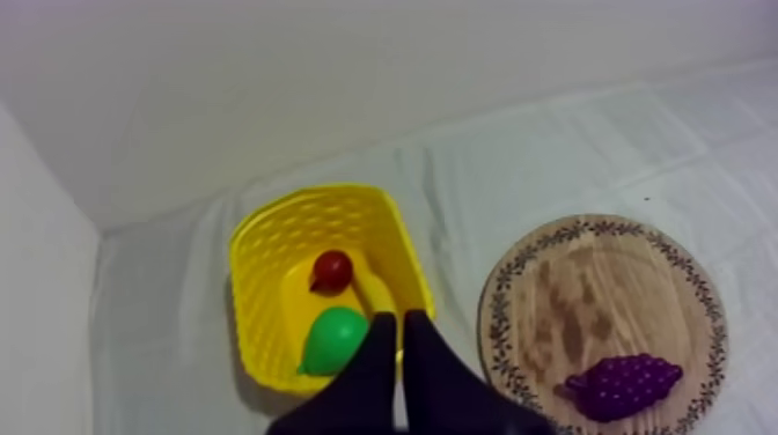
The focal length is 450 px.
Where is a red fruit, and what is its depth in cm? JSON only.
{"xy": [332, 268], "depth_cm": 52.8}
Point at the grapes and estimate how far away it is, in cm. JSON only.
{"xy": [619, 384], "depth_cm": 40.3}
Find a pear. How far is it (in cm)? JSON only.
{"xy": [336, 339], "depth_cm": 44.8}
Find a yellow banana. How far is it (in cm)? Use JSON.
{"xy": [374, 293], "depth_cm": 53.1}
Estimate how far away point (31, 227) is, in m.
0.46
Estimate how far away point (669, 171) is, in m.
0.59
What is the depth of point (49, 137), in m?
0.50
